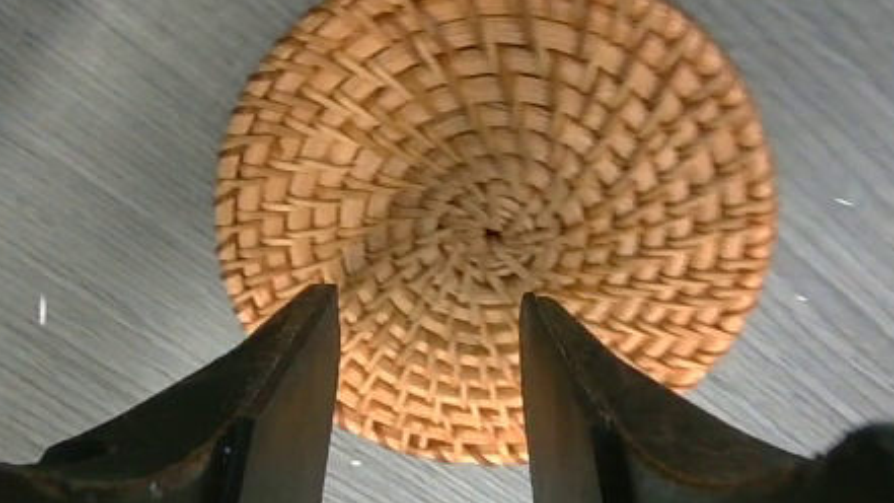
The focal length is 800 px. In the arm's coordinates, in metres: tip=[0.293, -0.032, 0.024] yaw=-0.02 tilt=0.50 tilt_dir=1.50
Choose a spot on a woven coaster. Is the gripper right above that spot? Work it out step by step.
Woven coaster: at (481, 130)
Spot straight below the gripper: (425, 286)
Offset right in the image ≈ 0.010 m
Offset up in the image ≈ 0.031 m
Image right, in the arm's axes = (cos(yaw), sin(yaw)) = (cos(-0.02), sin(-0.02)) = (1.000, -0.020)
Image up, in the arm's axes = (-sin(yaw), cos(yaw)) = (0.020, 1.000)
Move = offset right · image right + offset up · image up = 0.010 · (1.000, -0.020) + 0.031 · (0.020, 1.000) = (0.011, 0.031) m
New position = tip + move = (0.293, -0.032) + (0.011, 0.031) = (0.304, -0.001) m
Distance to move = √(0.011² + 0.031²) = 0.033 m
Lined up (within 0.02 m)? 0.033 ≥ 0.02, so no
